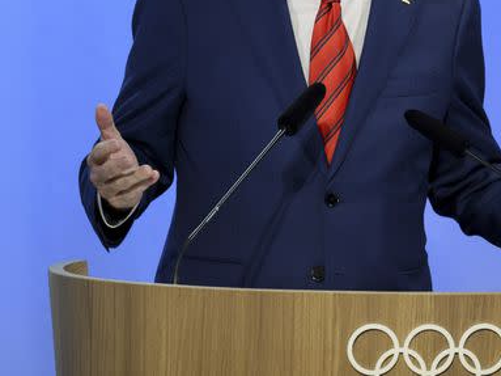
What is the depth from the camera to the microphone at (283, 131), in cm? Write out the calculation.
Opposite edges: (322, 83), (172, 270)
True size parallel to the image plane ~ 29.9 cm
Size in pixels = sqrt((322 - 172)**2 + (270 - 83)**2) = 240 px
Focal length ~ 6160 px
Depth = focal length * true size / size in pixels = 6160 * 29.9 / 240 = 767.4 cm
